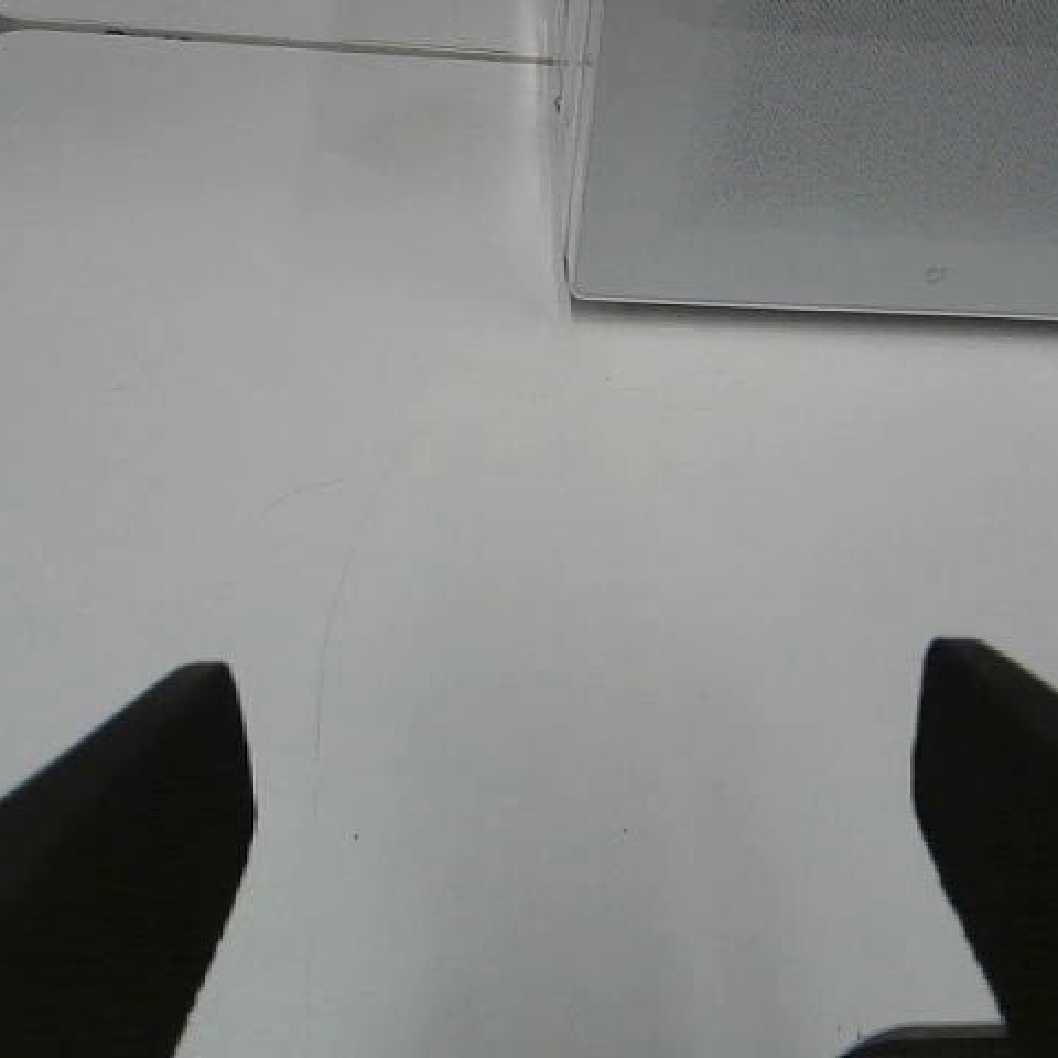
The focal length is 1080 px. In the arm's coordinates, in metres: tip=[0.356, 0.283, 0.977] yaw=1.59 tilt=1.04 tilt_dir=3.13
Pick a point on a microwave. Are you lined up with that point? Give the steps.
Microwave: pixel (1041, 159)
Where the gripper would land if lowered straight down: below the image
Error right in the image: about 0.210 m
Error up in the image: about 0.349 m
Image right, in the arm's axes = (cos(yaw), sin(yaw)) = (cos(1.59), sin(1.59)) = (-0.019, 1.000)
Image up, in the arm's axes = (-sin(yaw), cos(yaw)) = (-1.000, -0.019)
Move = error right * image right + error up * image up = 0.210 * (-0.019, 1.000) + 0.349 * (-1.000, -0.019) = (-0.353, 0.203) m
New position = tip + move = (0.356, 0.283) + (-0.353, 0.203) = (0.003, 0.486) m
Length of the move = sqrt((-0.353)^2 + 0.203^2) = 0.407 m
Lined up (within 0.02 m)? 0.407 >= 0.02, so no
